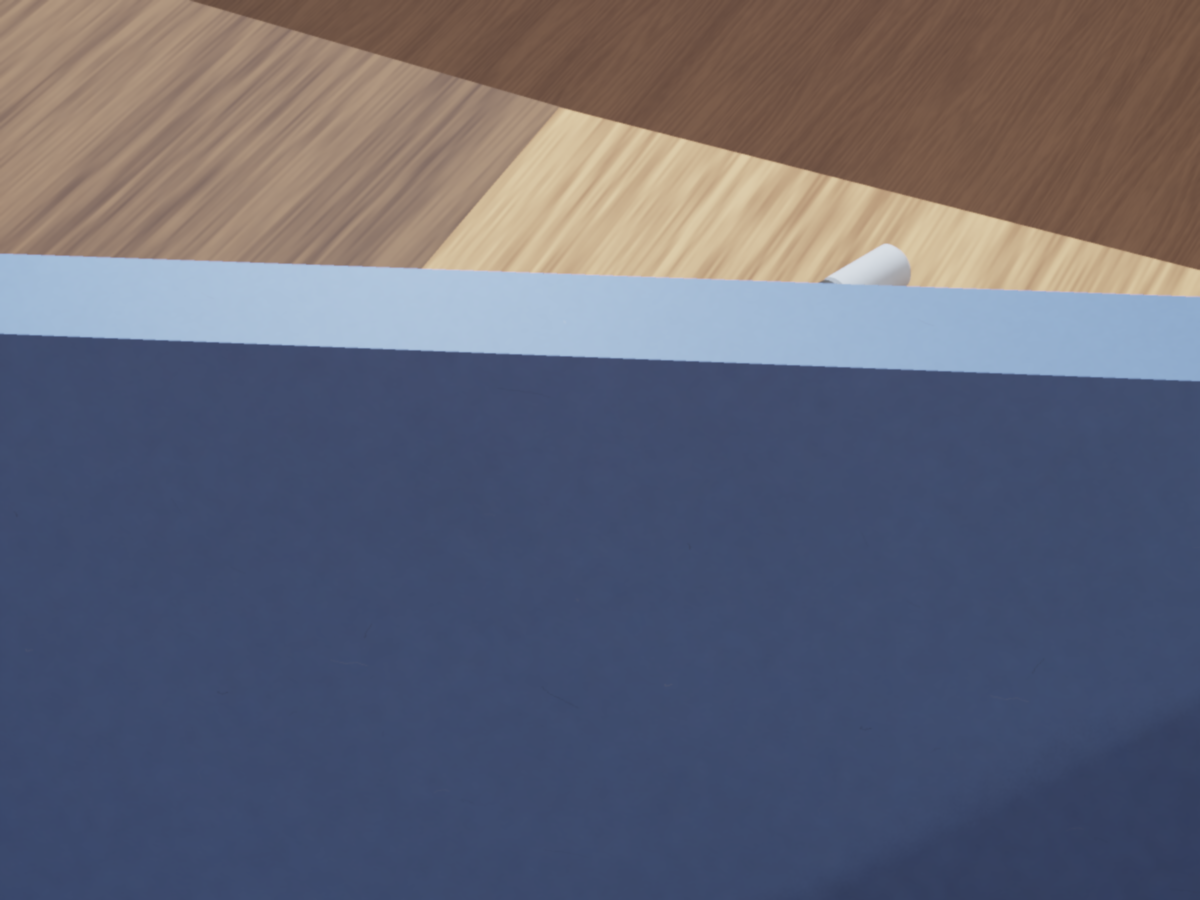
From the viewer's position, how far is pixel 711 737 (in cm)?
29.5

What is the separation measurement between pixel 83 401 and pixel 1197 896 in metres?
0.137

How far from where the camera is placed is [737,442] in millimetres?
265

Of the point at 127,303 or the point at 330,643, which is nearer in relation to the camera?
the point at 127,303

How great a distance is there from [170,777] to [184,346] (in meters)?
0.068

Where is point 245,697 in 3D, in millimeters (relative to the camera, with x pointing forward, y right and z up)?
(300, -40, -28)

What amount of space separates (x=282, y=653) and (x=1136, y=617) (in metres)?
0.093

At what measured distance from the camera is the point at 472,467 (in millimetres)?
271

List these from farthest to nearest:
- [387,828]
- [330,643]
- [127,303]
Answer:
[387,828] → [330,643] → [127,303]

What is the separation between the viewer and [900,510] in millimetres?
268

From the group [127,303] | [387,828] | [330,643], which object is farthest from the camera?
[387,828]

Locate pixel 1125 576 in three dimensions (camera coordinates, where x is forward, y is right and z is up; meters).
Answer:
(0.271, 0.054, -0.013)

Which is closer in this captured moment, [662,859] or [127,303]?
[127,303]

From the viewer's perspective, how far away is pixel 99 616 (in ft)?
0.963

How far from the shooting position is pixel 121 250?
473mm

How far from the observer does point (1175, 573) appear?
270 mm

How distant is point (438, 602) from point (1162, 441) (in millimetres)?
79

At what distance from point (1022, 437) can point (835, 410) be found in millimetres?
18

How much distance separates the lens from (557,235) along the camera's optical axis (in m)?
0.468

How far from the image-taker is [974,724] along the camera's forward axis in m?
0.289

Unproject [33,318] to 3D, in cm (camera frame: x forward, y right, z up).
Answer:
(26.8, -5.7, 1.3)

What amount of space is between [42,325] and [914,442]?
0.088 metres
